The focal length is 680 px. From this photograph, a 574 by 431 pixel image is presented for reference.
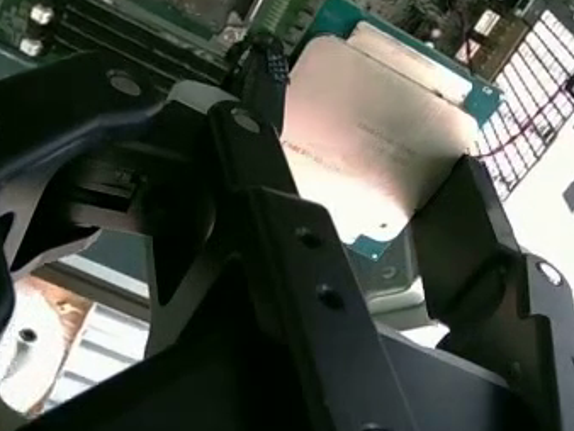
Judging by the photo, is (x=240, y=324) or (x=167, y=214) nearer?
(x=240, y=324)

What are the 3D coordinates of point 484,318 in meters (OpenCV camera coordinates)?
(0.035, 0.018, 0.119)

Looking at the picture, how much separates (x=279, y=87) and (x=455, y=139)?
42mm

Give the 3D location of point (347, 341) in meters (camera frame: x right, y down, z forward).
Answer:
(0.007, 0.014, 0.077)

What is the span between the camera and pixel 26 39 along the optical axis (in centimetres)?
36.4

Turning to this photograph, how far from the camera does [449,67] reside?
0.461ft

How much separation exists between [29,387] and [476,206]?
0.481 meters

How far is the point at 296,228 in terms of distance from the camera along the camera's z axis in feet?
0.296

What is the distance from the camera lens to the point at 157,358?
3.01 inches

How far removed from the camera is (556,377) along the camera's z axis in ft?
0.297

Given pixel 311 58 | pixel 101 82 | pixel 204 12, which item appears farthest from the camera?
pixel 204 12

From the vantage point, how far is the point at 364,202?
6.22 inches

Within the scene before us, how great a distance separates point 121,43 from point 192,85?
27.2 cm

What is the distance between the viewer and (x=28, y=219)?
96 millimetres

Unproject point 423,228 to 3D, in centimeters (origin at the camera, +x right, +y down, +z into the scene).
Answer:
(3.2, 0.3, 15.6)

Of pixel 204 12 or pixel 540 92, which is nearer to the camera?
pixel 540 92

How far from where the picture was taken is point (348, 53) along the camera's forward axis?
138 millimetres

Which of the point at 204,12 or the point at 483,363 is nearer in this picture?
the point at 483,363

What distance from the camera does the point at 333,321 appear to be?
7.9cm

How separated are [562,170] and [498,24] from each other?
13.6cm

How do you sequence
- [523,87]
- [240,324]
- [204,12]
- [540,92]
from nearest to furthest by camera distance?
[240,324] → [540,92] → [523,87] → [204,12]

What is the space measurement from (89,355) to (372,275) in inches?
12.34

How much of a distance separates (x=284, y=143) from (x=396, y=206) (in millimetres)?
31
